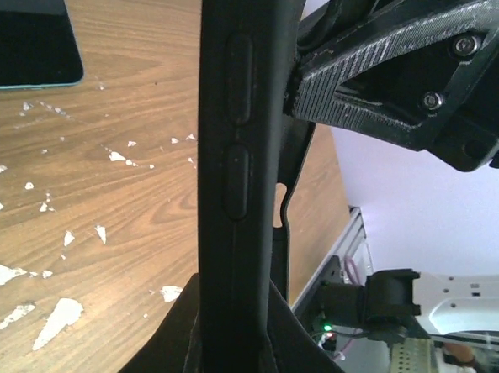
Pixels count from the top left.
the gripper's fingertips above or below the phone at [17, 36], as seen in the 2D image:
below
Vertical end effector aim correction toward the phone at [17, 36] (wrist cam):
up
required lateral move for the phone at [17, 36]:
left
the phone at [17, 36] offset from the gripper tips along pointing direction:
0.146 m
